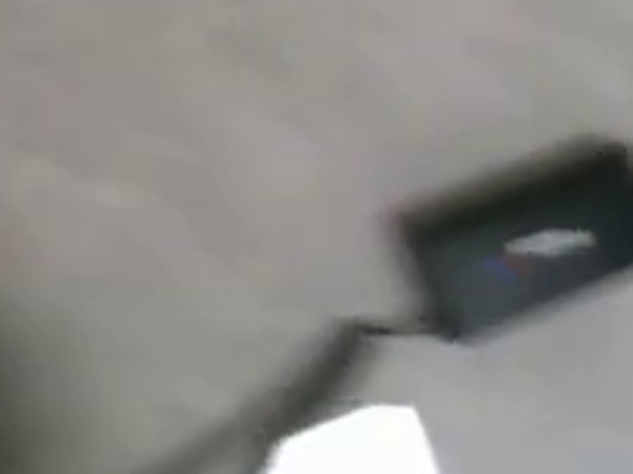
Guess how far the surface at column 215, row 447 is from the lens. I need it in centimetres.
83.5 cm from the camera.
What is the distance between the surface at column 364, row 311 and the surface at column 314, row 308, measured point to point? I need it in centimetres.
They're about 4.1 cm apart.
How far would I have to move to get from the surface at column 547, row 339 to the surface at column 314, row 407 in a straight line? I need it in centimetres.
19.9 cm
The surface at column 215, row 447 is how far from the surface at column 32, row 116? I need it in centimetres.
I'd say 30.5 cm.
Please tell me the depth of the surface at column 547, row 339 as seen from the camera. I need it in centimetres.
It's 87.4 cm away.
